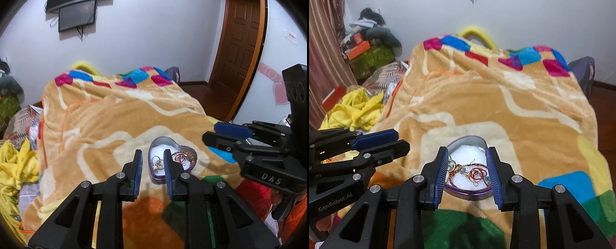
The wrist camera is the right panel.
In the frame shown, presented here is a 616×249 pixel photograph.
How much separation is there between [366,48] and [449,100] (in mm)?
1464

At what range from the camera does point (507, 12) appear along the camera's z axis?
94.5 cm

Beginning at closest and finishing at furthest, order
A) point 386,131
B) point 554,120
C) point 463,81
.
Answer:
point 386,131, point 554,120, point 463,81

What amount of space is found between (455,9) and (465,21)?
164mm

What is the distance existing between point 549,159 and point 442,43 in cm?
59.7

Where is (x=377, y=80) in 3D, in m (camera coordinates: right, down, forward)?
(-0.680, -0.342, 0.982)

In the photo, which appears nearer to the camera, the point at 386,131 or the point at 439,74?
the point at 386,131

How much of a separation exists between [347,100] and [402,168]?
58.3cm

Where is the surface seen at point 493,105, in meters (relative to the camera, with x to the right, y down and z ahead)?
(0.065, -0.038, 0.292)

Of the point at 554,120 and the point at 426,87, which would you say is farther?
the point at 426,87

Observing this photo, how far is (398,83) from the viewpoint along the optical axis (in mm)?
629

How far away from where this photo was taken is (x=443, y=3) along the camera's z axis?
100.9 centimetres

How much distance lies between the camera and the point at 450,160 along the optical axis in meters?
0.218

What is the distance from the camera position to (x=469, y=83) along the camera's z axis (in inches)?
13.31

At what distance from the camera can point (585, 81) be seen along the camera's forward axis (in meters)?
0.872

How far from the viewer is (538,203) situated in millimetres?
62

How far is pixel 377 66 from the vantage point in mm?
1339

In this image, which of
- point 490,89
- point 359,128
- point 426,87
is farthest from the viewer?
point 359,128

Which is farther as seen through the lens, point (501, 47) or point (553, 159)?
point (501, 47)

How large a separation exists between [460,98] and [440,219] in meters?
0.240

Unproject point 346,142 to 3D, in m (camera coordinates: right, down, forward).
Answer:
(-0.124, 0.021, 0.118)

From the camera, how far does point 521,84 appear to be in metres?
0.482

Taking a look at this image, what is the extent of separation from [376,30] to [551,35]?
1787mm
